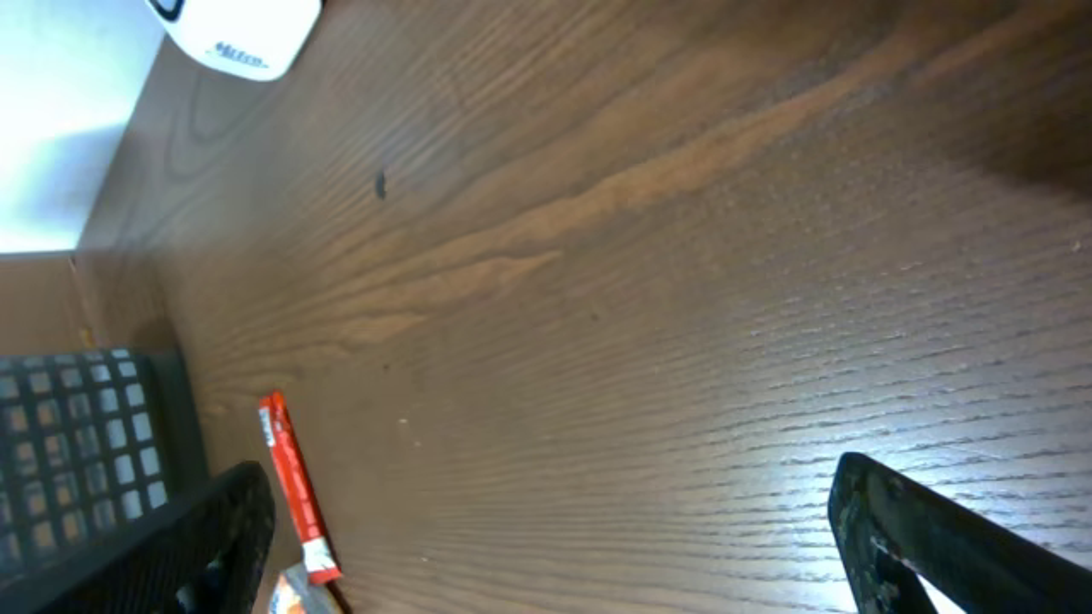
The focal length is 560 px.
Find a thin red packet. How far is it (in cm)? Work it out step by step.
Pixel: (319, 563)
Opposite edges: (266, 398), (326, 581)
Size in the image = sqrt((326 - 266)**2 + (581 - 398)**2) = 193 px
Physical size ~ 15.6 cm
Distance from the camera = focal length * physical size / size in the image = 560 * 15.6 / 193 = 45.3 cm
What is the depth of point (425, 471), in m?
0.34
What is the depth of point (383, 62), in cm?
30.6
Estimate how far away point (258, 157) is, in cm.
41.9
